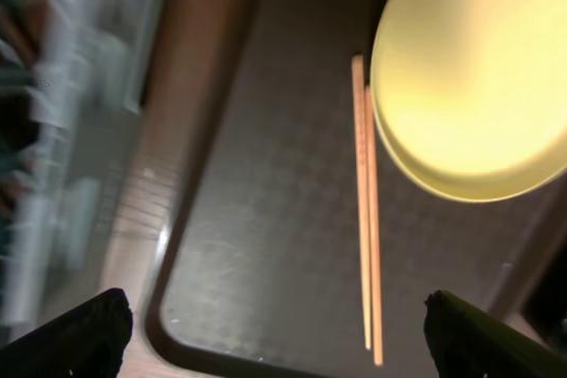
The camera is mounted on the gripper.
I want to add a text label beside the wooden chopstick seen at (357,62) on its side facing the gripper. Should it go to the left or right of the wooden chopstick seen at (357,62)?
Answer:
Left.
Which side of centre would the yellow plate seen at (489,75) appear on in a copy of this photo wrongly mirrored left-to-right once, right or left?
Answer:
Left.
